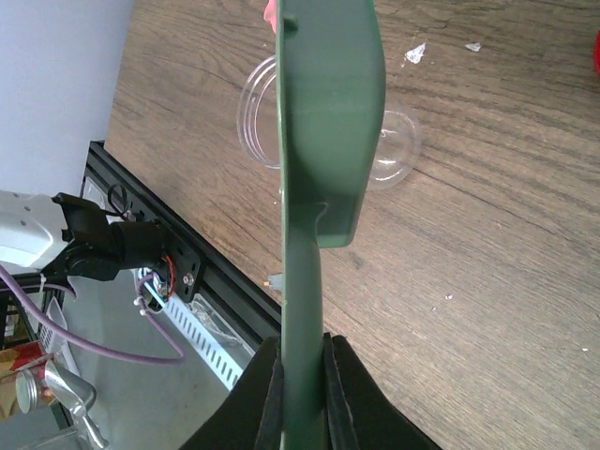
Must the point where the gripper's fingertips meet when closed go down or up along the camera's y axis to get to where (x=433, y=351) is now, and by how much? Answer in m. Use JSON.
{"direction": "down", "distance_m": 0.061}

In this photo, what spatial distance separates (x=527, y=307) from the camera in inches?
9.26

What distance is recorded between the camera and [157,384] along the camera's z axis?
1.733ft

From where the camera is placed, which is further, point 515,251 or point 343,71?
point 515,251

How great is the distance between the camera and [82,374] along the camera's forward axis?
2.333ft

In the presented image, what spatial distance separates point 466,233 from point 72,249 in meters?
0.381

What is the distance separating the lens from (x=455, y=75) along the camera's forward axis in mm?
262

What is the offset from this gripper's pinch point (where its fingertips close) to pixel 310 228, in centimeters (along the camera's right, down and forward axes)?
(0.2, -3.4, 0.2)

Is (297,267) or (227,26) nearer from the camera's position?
(297,267)

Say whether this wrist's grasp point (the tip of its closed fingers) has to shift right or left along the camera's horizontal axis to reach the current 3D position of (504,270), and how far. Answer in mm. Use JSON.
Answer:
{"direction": "right", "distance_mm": 137}

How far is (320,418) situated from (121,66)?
2.187 feet

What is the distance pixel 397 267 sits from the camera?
0.959 ft

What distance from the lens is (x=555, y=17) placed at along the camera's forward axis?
0.734ft

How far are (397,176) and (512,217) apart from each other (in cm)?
8.8

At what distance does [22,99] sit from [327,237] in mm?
672

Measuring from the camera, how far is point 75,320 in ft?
2.395

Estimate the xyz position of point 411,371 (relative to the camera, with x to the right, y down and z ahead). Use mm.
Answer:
(89, 115, 286)

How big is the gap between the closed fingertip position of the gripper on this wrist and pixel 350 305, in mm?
233

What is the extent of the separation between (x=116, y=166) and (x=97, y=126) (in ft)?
0.429

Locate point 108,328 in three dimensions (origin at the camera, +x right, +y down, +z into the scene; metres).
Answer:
(-0.330, 0.180, 0.631)

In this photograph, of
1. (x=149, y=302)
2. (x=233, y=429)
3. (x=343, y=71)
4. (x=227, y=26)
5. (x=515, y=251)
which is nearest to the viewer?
(x=233, y=429)

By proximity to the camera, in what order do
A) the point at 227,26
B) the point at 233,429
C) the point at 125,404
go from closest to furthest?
the point at 233,429 → the point at 227,26 → the point at 125,404

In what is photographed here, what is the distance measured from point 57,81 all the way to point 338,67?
2.266ft

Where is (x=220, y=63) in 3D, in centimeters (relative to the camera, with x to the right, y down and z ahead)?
(-9.1, -19.1, 43.0)

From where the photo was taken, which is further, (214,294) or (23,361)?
(23,361)

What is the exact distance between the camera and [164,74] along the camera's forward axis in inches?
20.01

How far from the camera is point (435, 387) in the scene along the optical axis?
274 mm
